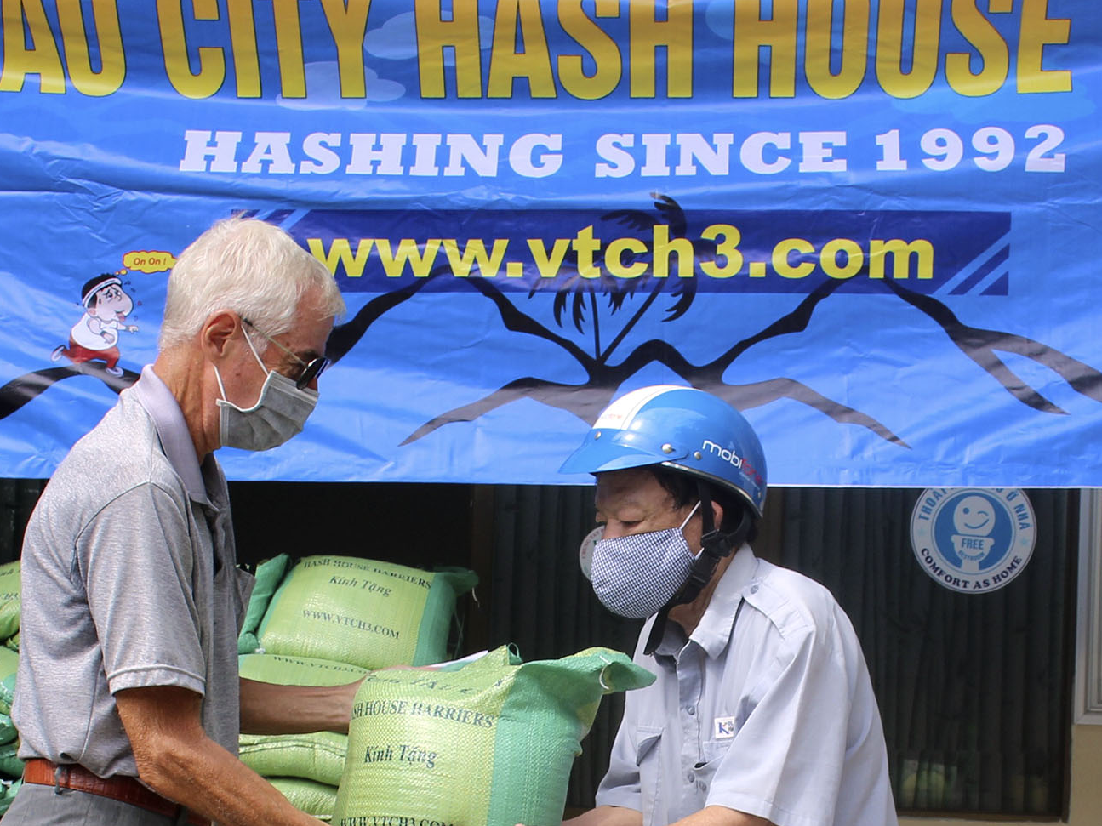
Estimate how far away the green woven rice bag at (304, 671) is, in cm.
367.6
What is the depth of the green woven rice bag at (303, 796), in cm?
346.9
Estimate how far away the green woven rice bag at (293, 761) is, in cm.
347.7
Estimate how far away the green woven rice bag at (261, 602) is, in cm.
410.5
